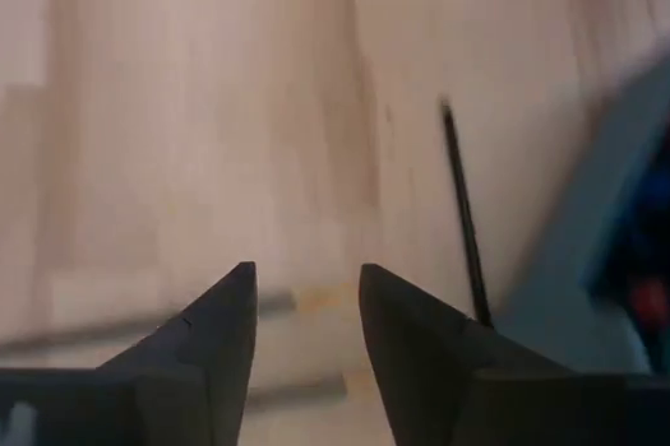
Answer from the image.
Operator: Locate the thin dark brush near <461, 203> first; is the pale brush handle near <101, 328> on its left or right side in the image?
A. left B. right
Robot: A
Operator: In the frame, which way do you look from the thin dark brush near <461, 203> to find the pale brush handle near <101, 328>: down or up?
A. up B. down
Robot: B
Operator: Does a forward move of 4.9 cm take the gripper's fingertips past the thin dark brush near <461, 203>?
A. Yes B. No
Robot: B
